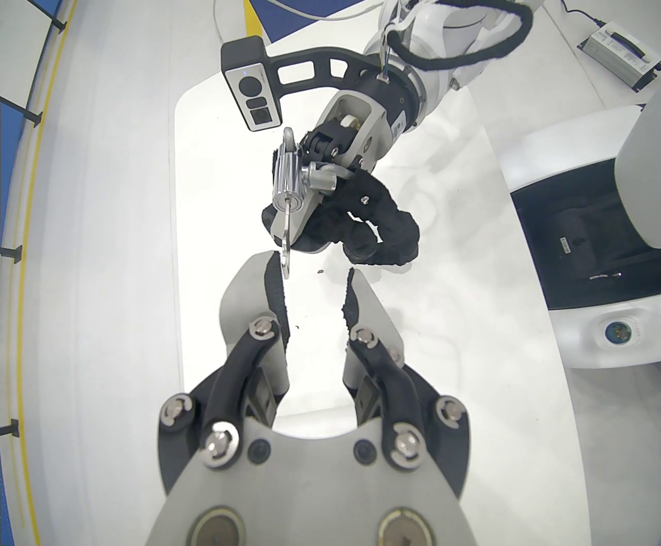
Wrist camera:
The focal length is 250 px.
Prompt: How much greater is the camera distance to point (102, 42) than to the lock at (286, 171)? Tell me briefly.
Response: About 185.4 cm further away.

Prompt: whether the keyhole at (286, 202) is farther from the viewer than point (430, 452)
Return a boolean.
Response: true

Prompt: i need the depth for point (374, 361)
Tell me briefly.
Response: Roughly 8.2 cm.

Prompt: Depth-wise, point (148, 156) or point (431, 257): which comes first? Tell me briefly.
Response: Point (431, 257) is closer to the camera.

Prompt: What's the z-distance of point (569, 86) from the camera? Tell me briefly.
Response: 83.9 cm.

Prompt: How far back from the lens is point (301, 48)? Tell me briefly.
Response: The depth is 49.0 cm.

